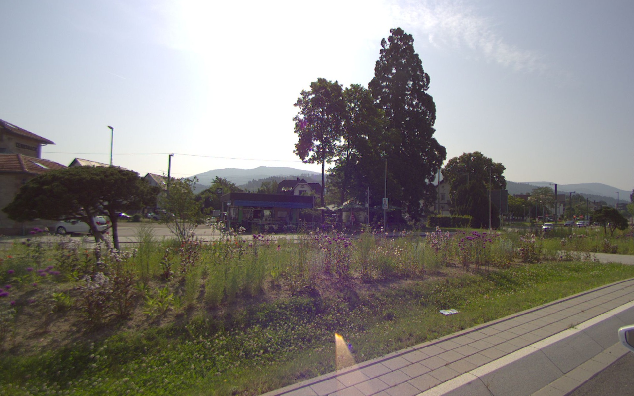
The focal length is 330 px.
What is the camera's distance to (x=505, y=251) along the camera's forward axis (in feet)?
28.8

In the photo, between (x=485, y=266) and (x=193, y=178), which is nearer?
(x=485, y=266)

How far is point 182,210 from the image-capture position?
12.9 meters

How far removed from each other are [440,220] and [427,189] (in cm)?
559

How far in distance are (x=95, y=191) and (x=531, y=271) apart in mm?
9501

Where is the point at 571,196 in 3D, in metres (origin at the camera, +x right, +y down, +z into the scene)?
(57.74, -0.77, 74.41)

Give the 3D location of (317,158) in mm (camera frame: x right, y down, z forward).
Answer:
(-278, -4658, 37565)

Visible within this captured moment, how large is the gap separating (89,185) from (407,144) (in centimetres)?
4345

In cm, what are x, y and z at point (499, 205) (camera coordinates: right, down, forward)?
(3194, 91, 5776)

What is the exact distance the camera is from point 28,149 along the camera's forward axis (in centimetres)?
3171

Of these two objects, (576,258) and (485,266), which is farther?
(576,258)

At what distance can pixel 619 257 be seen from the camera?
10099 millimetres

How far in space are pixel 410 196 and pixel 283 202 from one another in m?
25.2

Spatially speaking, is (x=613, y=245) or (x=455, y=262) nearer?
(x=455, y=262)

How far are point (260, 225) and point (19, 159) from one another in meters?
19.9

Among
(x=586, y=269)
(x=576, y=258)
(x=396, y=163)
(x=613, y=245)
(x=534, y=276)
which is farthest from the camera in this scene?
(x=396, y=163)

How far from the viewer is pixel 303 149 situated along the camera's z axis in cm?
3633

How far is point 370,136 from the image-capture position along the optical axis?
37027 millimetres

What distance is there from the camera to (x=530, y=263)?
812 centimetres

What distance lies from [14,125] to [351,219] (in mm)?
34918

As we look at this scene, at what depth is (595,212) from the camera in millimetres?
23034

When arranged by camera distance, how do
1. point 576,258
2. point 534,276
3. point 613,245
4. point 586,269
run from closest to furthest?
point 534,276, point 586,269, point 576,258, point 613,245

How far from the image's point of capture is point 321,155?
37.8 meters
